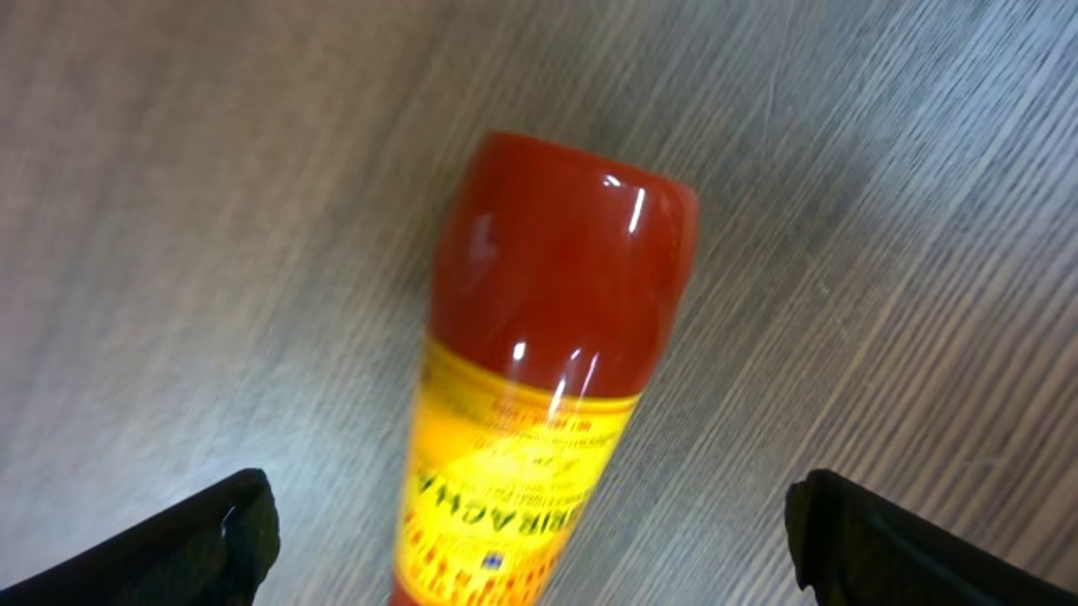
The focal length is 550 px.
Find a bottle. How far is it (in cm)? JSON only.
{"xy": [566, 244], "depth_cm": 11.7}
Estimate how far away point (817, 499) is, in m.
0.090
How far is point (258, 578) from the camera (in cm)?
9.0
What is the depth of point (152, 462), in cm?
17.3
